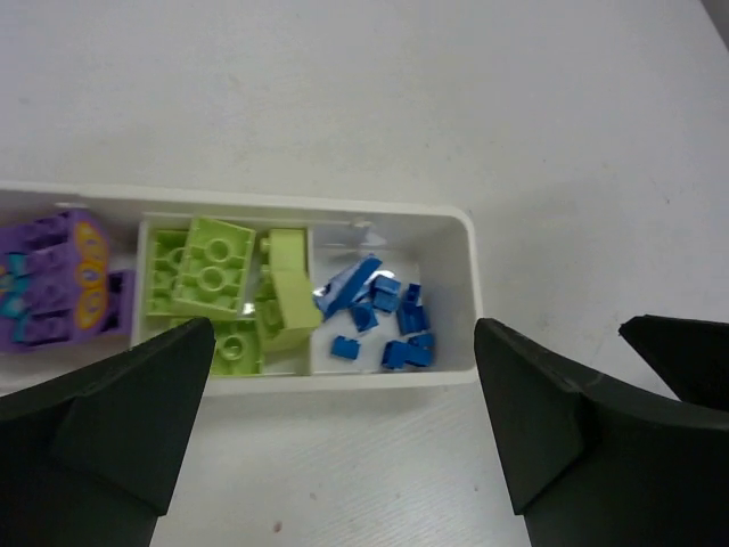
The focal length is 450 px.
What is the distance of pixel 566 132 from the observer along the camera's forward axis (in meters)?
0.376

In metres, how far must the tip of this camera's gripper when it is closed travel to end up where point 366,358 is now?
0.133

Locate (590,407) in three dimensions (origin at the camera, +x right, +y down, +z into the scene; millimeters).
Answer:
(40, 23, 79)

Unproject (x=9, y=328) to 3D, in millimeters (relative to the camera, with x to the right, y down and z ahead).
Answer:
(-164, 22, 202)

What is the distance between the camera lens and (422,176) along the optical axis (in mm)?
328

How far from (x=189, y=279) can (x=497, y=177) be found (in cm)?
24.0

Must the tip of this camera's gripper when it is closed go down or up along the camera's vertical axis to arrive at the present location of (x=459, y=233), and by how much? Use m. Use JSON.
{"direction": "up", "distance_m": 0.043}

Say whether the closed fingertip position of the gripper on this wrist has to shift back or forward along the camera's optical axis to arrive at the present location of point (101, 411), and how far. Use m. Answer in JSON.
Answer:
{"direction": "back", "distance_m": 0.063}

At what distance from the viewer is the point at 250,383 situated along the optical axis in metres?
0.202

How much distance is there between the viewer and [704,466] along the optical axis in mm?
53

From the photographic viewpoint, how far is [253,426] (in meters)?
0.256

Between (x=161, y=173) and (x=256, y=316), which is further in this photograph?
(x=161, y=173)

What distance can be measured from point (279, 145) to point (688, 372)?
0.268m

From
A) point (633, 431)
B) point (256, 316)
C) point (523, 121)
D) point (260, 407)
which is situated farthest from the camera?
point (523, 121)

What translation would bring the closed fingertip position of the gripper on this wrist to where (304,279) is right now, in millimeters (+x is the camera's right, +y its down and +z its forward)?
(-27, -16, 82)

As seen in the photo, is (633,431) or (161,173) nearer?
(633,431)

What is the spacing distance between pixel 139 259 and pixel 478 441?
229 mm

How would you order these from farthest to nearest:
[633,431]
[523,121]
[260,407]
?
[523,121], [260,407], [633,431]

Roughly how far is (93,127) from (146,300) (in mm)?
130

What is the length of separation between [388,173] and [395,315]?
4.09 inches

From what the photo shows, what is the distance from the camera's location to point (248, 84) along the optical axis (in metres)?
0.310

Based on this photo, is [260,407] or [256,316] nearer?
[256,316]

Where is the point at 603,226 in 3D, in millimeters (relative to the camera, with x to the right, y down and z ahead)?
(192, -44, 361)

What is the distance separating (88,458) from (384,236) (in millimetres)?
210

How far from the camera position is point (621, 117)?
15.69 inches

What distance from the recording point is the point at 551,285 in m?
0.333

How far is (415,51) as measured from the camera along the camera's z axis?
0.356 meters
